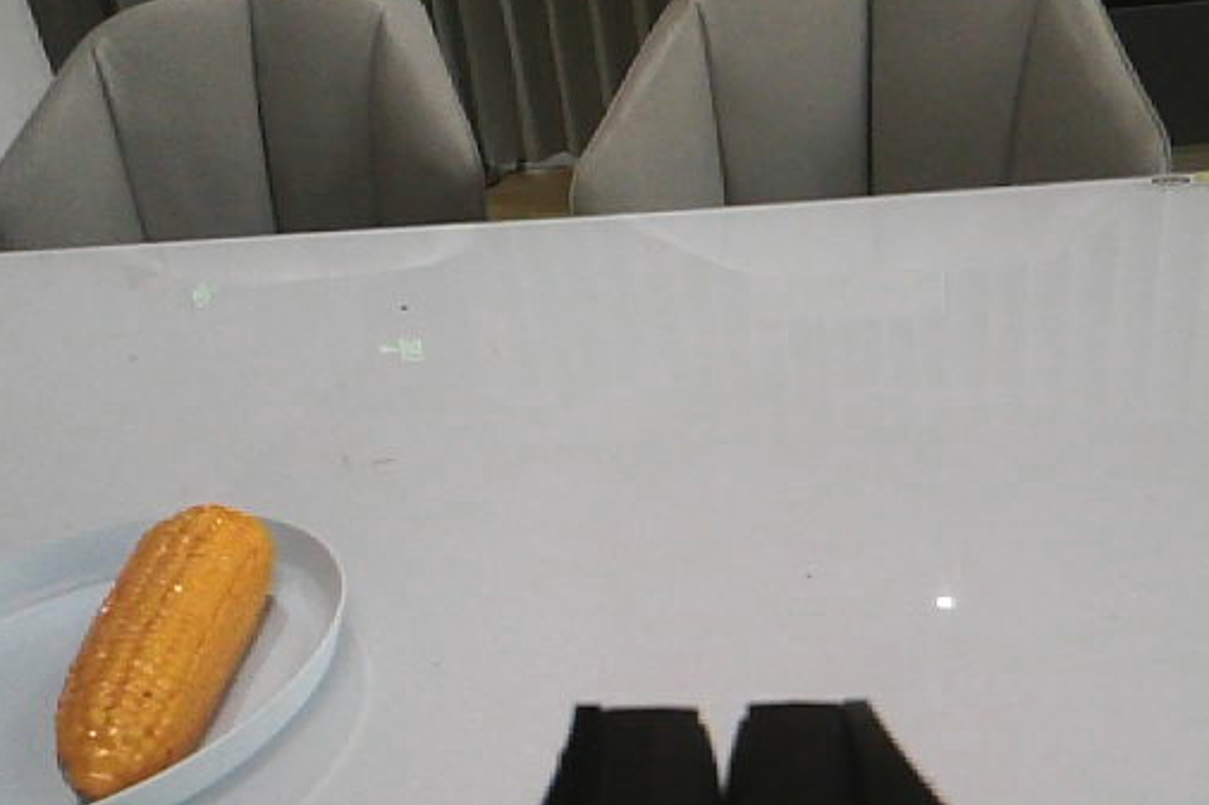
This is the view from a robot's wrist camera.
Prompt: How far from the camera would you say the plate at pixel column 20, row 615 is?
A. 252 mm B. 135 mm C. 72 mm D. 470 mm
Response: D.

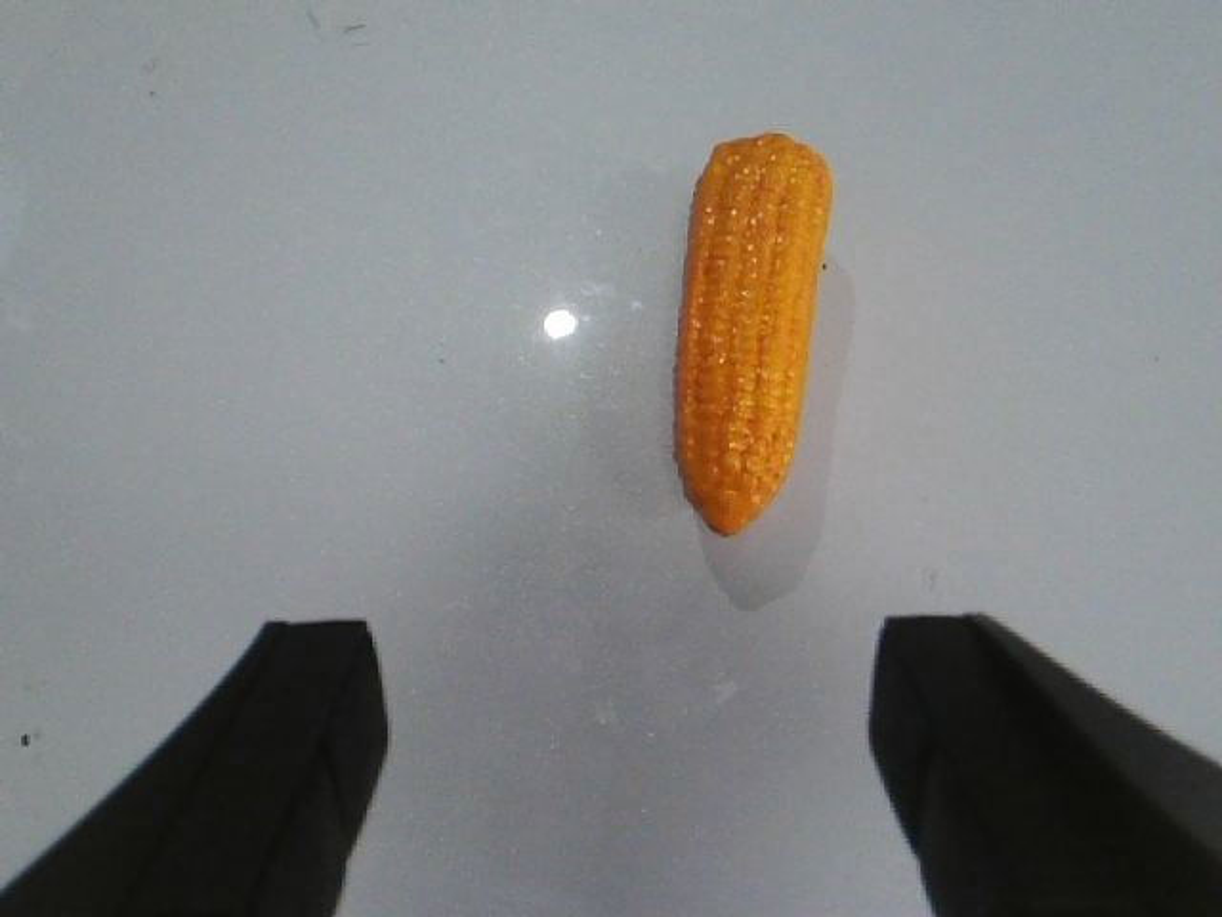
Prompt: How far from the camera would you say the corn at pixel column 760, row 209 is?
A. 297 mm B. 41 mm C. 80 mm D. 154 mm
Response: A.

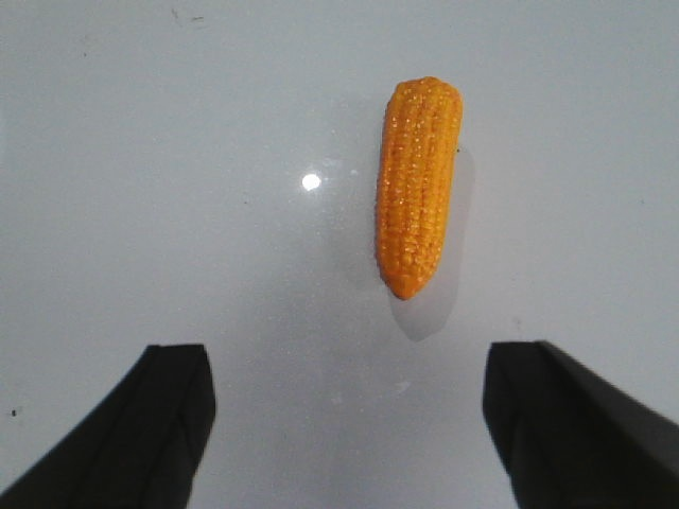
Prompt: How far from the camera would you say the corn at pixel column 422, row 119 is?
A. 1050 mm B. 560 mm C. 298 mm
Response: C.

